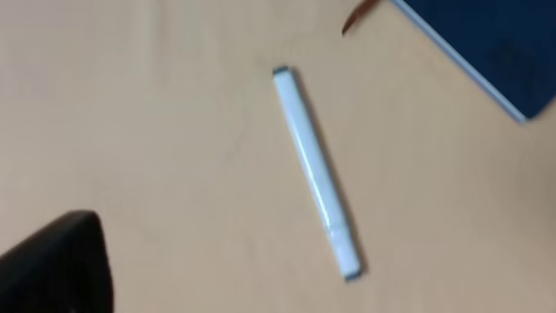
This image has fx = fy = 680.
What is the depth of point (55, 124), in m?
0.468
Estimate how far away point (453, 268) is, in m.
0.462
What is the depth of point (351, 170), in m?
0.470
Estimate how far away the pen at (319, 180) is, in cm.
46.0
